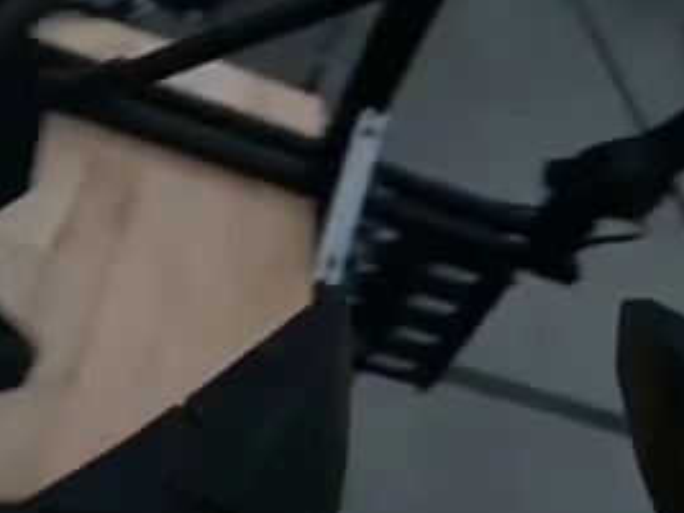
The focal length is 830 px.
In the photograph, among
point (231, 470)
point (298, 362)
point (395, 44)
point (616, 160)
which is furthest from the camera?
point (616, 160)

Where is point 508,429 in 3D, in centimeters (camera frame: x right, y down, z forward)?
(43.6, 44.8, 216.4)

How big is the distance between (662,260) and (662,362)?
3425mm

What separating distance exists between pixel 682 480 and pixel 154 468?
0.180ft

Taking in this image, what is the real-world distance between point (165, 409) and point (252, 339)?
9.8 centimetres

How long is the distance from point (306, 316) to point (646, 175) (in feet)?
2.444

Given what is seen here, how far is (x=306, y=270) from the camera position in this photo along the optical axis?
0.728 meters

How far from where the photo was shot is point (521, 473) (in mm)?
2064

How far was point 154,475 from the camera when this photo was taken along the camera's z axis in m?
0.064

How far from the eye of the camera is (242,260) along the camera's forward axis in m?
0.705

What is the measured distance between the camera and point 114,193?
2.300 feet

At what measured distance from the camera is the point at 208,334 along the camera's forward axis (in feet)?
2.061

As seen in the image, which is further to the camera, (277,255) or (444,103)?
(444,103)

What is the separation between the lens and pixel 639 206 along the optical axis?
80.1 cm

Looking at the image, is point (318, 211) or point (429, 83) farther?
point (429, 83)

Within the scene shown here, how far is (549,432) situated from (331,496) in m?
2.244

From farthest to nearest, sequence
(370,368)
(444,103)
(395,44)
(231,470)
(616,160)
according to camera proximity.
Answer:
(444,103), (370,368), (616,160), (395,44), (231,470)

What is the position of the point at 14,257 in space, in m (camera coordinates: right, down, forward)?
(-0.229, 0.000, 0.606)

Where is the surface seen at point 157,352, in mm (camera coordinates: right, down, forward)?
(-127, 66, 596)

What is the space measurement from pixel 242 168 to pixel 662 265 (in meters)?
2.803

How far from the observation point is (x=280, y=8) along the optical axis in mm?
693

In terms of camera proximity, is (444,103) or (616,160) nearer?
(616,160)

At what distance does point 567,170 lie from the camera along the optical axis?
2.721ft
